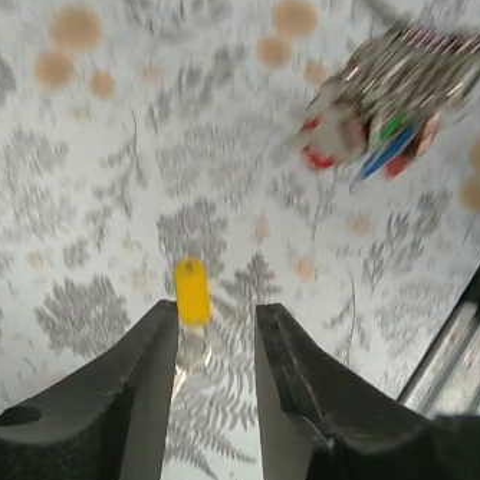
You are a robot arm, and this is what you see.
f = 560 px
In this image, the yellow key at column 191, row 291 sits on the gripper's left.
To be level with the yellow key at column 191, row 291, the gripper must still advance 0.147 metres.
